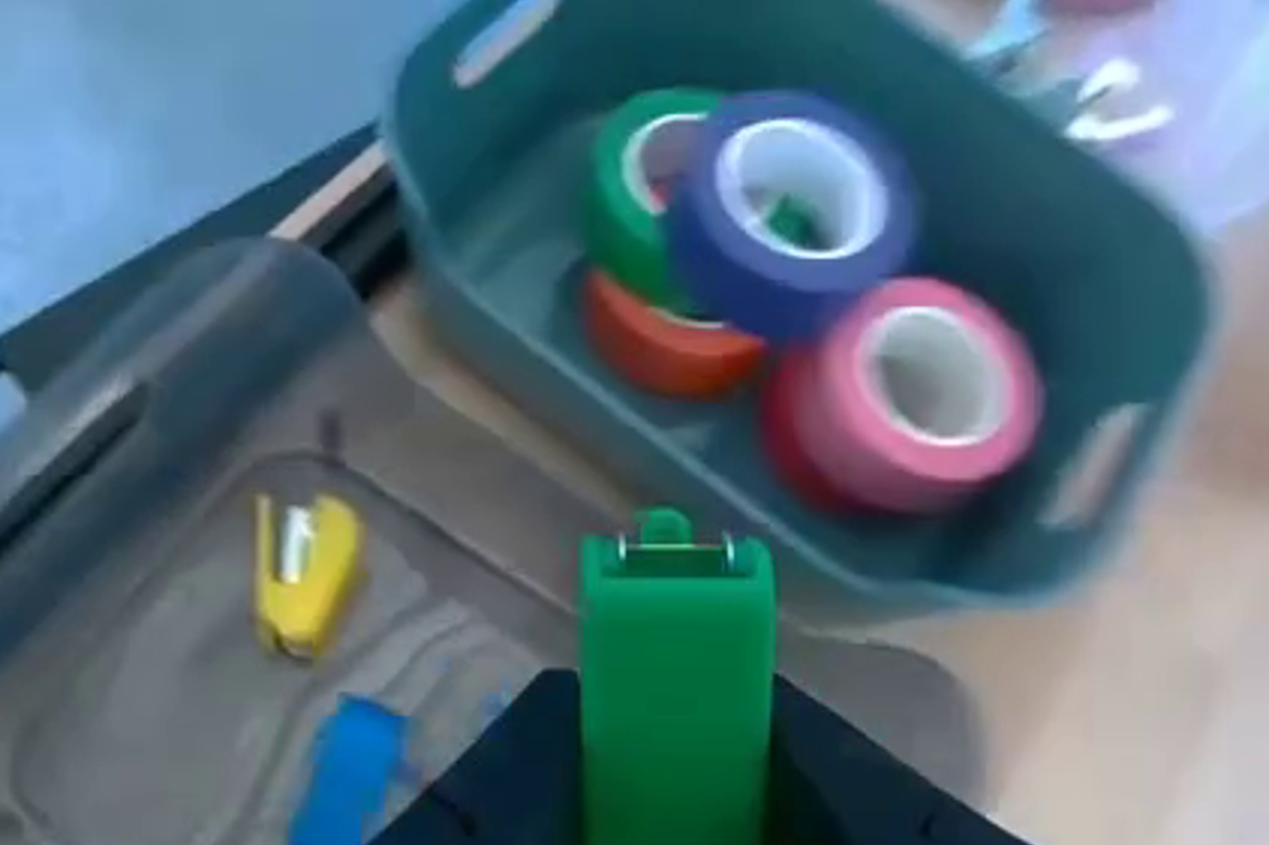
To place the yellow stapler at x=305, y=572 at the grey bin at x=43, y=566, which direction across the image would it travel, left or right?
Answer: left
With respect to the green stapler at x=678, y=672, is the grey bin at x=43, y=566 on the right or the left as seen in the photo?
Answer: left
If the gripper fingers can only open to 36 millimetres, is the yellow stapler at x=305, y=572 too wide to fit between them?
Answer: no
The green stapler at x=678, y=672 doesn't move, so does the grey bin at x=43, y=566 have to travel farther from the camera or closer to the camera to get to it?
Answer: closer
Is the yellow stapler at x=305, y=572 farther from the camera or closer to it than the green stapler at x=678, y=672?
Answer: farther
